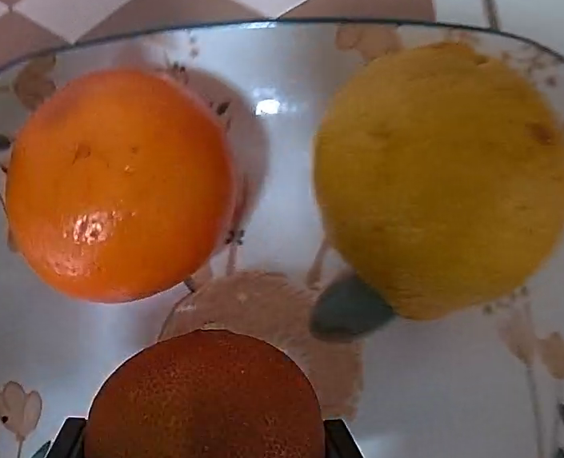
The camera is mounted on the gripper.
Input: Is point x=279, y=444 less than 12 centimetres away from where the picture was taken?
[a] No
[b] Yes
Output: b
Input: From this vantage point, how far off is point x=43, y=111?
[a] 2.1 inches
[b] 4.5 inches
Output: b
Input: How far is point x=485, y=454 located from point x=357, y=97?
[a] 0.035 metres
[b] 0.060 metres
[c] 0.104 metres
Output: c
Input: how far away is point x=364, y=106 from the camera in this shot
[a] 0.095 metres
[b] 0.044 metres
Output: a
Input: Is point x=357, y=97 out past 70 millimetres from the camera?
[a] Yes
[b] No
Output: a
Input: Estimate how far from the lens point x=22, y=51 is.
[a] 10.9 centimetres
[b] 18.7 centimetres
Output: b
